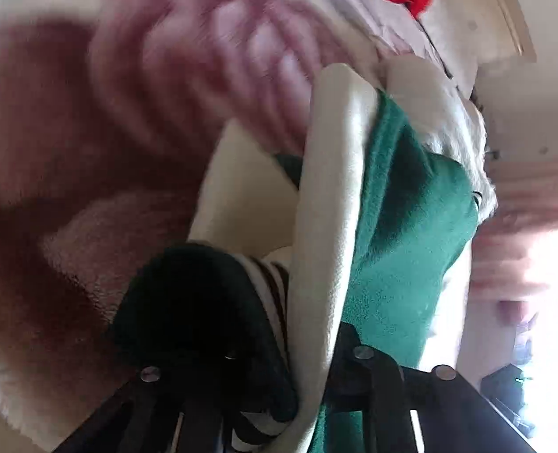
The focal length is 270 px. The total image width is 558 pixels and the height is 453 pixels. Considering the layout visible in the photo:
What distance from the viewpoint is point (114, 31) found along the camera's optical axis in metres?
0.10

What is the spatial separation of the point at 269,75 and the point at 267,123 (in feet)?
0.14

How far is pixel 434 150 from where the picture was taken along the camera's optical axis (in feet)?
0.82

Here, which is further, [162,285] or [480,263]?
[480,263]

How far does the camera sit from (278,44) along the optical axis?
0.611 ft

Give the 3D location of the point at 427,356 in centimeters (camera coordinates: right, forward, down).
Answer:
(23.1, 34.7, 20.6)

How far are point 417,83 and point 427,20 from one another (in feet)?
2.13

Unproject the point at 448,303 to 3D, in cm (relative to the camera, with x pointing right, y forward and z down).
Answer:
(32.4, 43.5, 15.0)

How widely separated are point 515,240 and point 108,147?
1.54 metres

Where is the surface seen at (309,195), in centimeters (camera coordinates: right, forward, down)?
(0.9, 8.2, -0.9)

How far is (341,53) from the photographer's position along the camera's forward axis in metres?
0.27

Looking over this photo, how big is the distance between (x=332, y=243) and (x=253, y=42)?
17.2cm

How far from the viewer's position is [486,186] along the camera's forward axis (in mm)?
279

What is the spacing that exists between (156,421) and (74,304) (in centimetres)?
6.4

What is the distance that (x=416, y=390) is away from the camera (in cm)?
6.3

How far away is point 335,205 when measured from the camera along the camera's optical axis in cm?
7.9

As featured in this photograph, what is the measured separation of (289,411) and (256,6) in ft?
0.88

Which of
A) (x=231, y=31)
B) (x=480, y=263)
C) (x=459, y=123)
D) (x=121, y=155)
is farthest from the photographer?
(x=480, y=263)

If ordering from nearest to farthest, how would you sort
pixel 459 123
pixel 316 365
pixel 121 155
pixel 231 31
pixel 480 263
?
pixel 316 365 → pixel 121 155 → pixel 231 31 → pixel 459 123 → pixel 480 263

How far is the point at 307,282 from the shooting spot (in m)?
0.08

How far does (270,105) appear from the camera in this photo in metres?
0.17

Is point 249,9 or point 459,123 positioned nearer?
point 249,9

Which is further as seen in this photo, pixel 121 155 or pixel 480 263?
pixel 480 263
